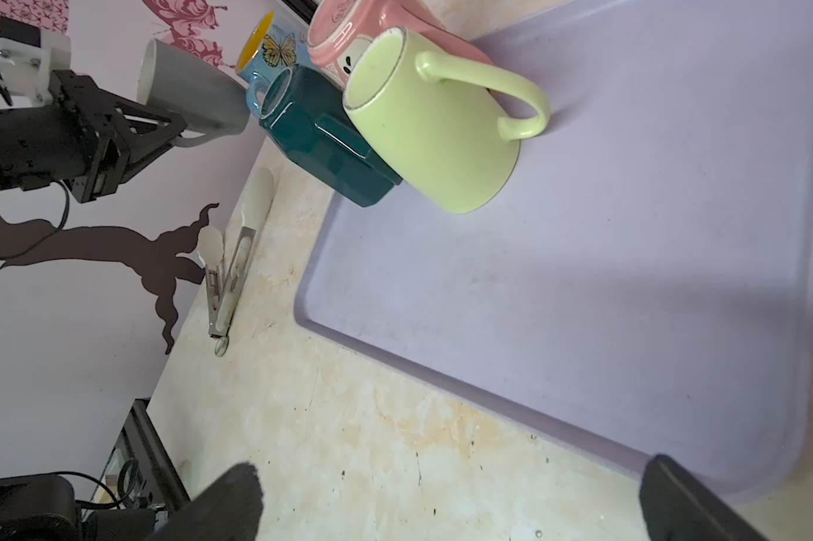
How much does the wrist need to advance for the fingertips to be even with the tray at (635, 286)?
(1) 17.0 centimetres (2) 11.0 centimetres (3) 7.1 centimetres (4) 4.6 centimetres
2
Hey, is the hand aimed at the tray at (635, 286) to within about 3.8 centimetres?
(1) No (2) Yes
1
